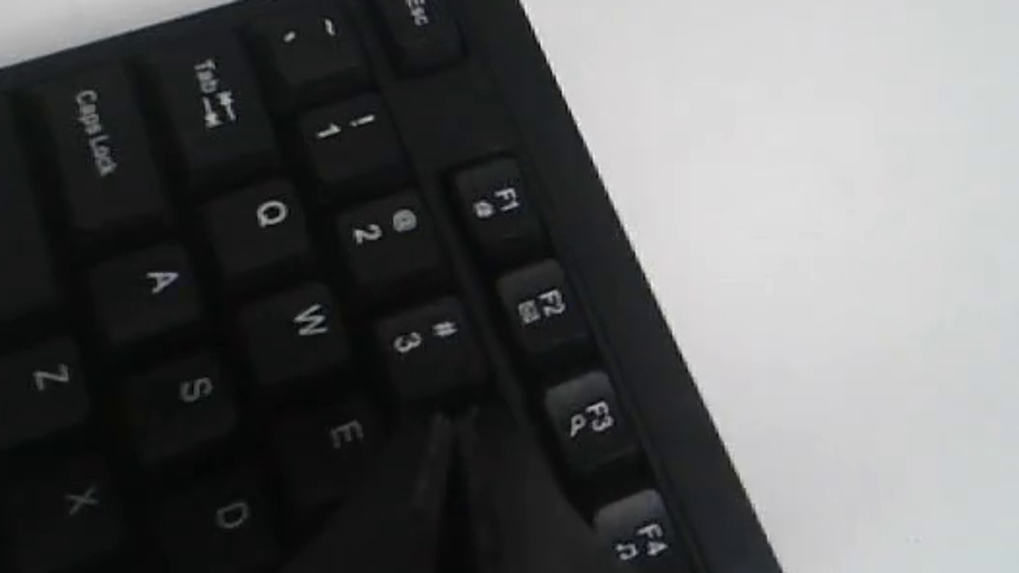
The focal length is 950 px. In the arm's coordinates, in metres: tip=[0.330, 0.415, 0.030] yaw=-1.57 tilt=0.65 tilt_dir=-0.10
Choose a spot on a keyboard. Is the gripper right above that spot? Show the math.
Keyboard: at (152, 273)
Where the gripper would land: (435, 534)
Error right in the image ≈ -0.045 m
Error up in the image ≈ 0.038 m
Image right, in the arm's axes = (cos(yaw), sin(yaw)) = (cos(-1.57), sin(-1.57)) = (0.001, -1.000)
Image up, in the arm's axes = (-sin(yaw), cos(yaw)) = (1.000, 0.001)
Move = error right × image right + error up × image up = -0.045 × (0.001, -1.000) + 0.038 × (1.000, 0.001) = (0.038, 0.045) m
New position = tip + move = (0.330, 0.415) + (0.038, 0.045) = (0.368, 0.460) m
Distance to move = √(0.038² + 0.045²) = 0.059 m
Lined up (within 0.02 m)? 0.059 ≥ 0.02, so no
